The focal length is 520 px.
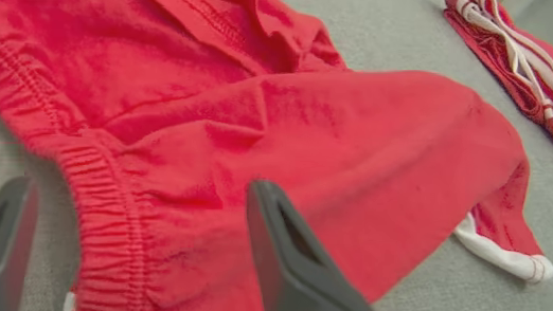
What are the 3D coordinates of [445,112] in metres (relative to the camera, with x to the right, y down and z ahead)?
(0.078, -0.021, 0.278)

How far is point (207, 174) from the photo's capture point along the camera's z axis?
0.547 feet

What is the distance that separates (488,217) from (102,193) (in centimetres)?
23.8

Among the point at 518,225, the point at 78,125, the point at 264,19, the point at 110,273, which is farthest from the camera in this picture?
the point at 518,225

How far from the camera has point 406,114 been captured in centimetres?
26.3

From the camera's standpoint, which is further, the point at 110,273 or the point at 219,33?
the point at 219,33

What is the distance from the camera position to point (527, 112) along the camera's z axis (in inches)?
18.97

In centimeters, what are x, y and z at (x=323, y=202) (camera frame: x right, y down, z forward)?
(1.6, 1.7, 19.7)

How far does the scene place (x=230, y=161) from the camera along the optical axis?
184 mm

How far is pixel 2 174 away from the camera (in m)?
0.155

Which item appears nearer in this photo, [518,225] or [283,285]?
[283,285]

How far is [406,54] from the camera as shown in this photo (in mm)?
420

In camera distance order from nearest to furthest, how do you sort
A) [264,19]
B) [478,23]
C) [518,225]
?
[264,19], [518,225], [478,23]

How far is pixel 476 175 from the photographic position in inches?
11.35

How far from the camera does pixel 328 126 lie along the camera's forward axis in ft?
0.756

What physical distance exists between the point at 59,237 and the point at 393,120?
161mm

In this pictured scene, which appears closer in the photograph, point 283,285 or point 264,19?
point 283,285

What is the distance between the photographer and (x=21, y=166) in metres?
0.161

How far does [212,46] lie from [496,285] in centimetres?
19.8

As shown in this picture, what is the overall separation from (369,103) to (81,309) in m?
0.166

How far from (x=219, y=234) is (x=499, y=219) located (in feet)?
0.707

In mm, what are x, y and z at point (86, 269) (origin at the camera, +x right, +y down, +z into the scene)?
(-48, 30, 127)

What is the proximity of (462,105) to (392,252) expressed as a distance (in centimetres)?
9.7
